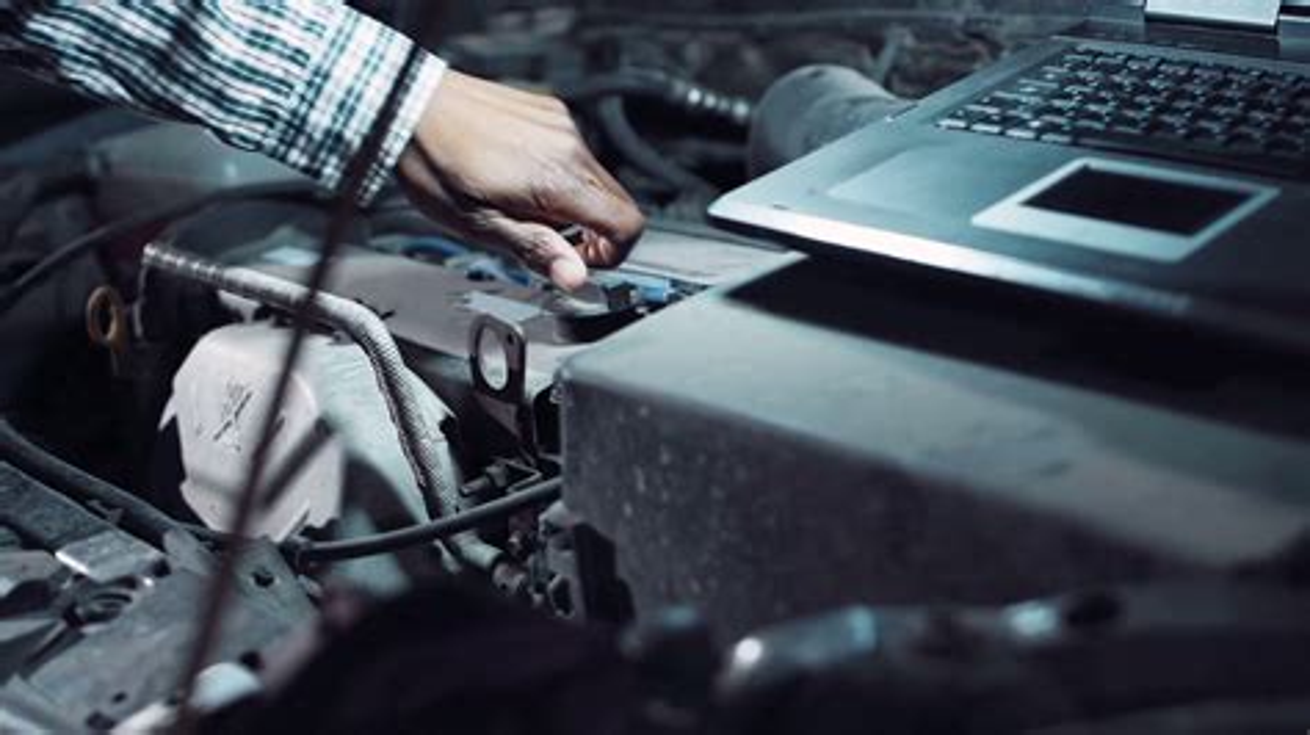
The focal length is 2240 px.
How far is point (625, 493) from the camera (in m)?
0.85
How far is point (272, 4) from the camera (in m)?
1.04
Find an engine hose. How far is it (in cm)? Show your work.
Position in the image: (385, 371)
Edge pixels: (153, 244), (498, 551)
Apparent size = √((498 - 153)² + (551 - 244)²) = 462 px
Physical size ≈ 21.4 cm
Distance = focal length × physical size / apparent size = 2240 × 21.4 / 462 = 103.8 cm
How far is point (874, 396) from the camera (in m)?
0.82
